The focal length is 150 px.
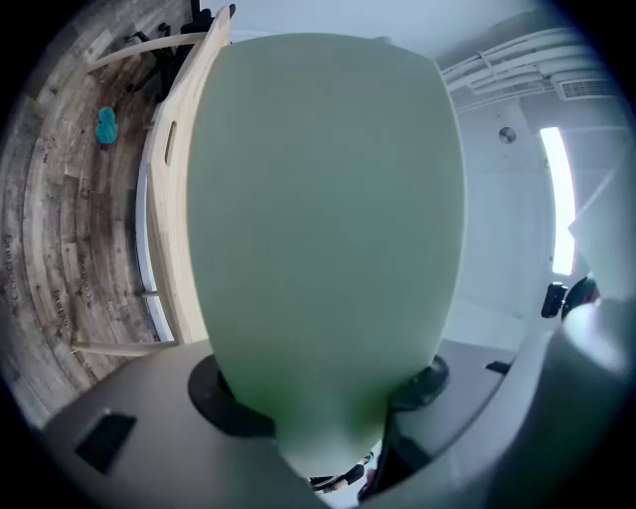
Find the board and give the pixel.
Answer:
[327,198]

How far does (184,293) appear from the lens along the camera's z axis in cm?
40.3

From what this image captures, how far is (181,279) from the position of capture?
40.0 centimetres

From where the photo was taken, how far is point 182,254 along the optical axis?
15.54 inches
